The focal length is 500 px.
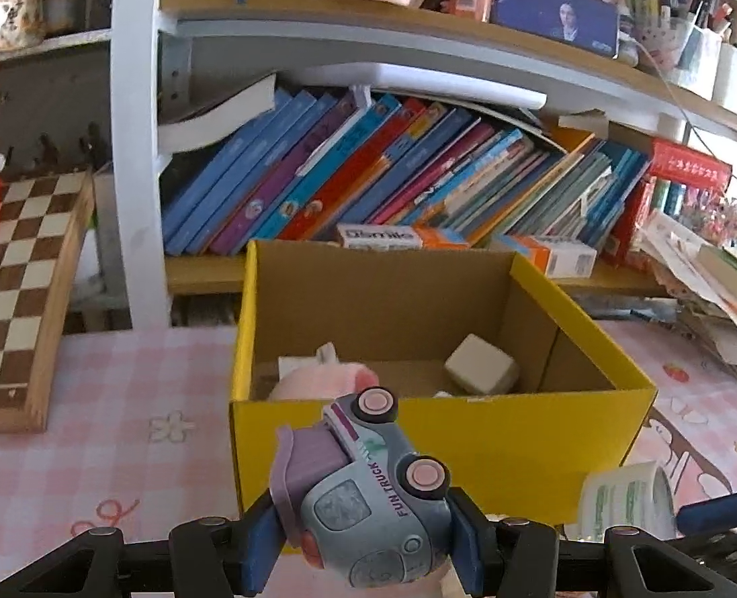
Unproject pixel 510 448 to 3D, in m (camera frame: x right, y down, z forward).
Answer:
(0.076, 0.078, 0.251)

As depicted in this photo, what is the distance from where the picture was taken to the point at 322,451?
0.435 ft

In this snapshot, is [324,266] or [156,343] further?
[156,343]

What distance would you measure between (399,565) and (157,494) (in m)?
0.243

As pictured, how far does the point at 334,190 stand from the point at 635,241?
400 mm

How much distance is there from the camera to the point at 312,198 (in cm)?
56.0

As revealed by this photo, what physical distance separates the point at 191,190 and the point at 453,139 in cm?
30.1

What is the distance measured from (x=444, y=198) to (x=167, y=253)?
33.0cm

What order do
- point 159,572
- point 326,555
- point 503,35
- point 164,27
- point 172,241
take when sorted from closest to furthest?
point 159,572 → point 326,555 → point 164,27 → point 503,35 → point 172,241

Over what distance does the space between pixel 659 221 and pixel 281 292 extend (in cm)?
58.6

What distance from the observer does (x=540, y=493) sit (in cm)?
27.6

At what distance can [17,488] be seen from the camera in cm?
27.4

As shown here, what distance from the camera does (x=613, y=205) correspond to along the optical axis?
65.4cm

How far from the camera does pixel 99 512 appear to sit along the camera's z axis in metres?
0.272

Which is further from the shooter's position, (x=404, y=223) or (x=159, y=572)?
(x=404, y=223)

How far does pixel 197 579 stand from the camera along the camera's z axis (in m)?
0.070

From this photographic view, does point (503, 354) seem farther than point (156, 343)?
No

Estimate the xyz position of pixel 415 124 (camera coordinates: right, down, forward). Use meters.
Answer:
(0.053, -0.202, 0.552)

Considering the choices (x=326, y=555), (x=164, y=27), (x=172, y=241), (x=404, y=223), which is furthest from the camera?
(x=404, y=223)

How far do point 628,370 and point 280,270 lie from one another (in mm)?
275

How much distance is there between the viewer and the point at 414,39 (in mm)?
536

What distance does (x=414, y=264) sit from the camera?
1.400ft

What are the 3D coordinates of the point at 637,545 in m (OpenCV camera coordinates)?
(0.052, 0.045, 0.078)
